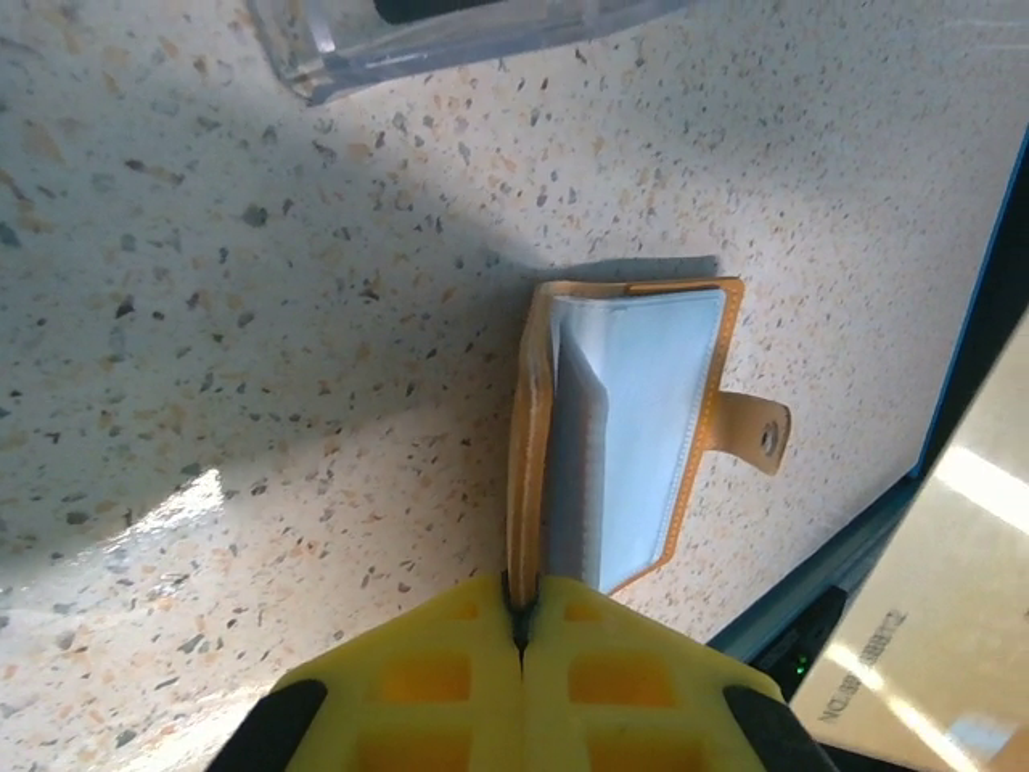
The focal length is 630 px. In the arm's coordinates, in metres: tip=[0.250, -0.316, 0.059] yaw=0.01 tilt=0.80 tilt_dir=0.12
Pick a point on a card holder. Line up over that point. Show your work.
Card holder: pixel (627, 418)
Where the gripper would land: (352, 492)
Error right in the picture: about 0.080 m
Error up in the picture: about -0.008 m (measured in the arm's xy plane; from this camera angle, the point appears above the landing spot)
Picture right, in the arm's axes = (cos(yaw), sin(yaw)) = (cos(0.01), sin(0.01)) = (1.000, 0.010)
Picture up, in the arm's axes = (-sin(yaw), cos(yaw)) = (-0.010, 1.000)
Move = error right * picture right + error up * picture up = 0.080 * (1.000, 0.010) + (-0.008) * (-0.010, 1.000) = (0.080, -0.007) m
Target = tip + move = (0.250, -0.316) + (0.080, -0.007) = (0.330, -0.323) m
Distance to move = sqrt(0.080^2 + (-0.007)^2) = 0.080 m
Lined up before moving (within 0.02 m)? 0.080 >= 0.02, so no
